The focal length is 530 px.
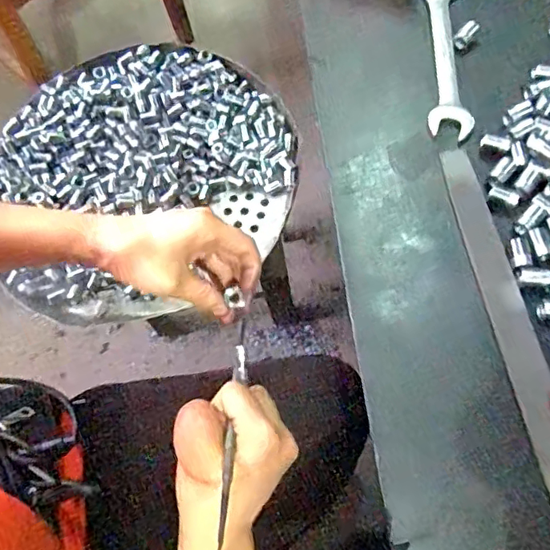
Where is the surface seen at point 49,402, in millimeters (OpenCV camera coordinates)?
(-185, 104, 441)

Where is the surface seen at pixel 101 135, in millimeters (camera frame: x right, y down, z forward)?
(-220, -177, 677)

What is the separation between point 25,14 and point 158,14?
0.337 m

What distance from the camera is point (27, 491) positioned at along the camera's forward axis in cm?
39.5

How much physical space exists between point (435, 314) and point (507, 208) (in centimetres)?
9.4

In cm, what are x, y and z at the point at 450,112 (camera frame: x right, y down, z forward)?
(13.7, -12.7, 41.3)

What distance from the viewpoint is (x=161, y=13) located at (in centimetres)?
145.2

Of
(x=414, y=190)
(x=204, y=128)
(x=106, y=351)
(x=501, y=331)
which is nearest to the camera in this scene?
(x=501, y=331)

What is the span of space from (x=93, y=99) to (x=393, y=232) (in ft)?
1.588

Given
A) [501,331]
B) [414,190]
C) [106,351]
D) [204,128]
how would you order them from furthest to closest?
[106,351]
[204,128]
[414,190]
[501,331]

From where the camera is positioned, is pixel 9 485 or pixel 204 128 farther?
pixel 204 128

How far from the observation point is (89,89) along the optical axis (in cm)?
69.5

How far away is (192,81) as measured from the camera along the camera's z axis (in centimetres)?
68.3

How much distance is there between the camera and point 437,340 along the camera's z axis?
1.158 feet

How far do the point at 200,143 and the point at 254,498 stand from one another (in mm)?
446

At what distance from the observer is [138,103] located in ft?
2.261

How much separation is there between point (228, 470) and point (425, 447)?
123 mm

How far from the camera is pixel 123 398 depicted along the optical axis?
507 mm

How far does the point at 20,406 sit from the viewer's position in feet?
1.421

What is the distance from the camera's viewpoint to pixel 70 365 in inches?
38.88

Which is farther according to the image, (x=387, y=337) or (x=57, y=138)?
(x=57, y=138)

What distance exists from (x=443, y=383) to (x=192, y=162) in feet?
1.413

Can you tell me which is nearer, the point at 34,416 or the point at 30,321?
the point at 34,416
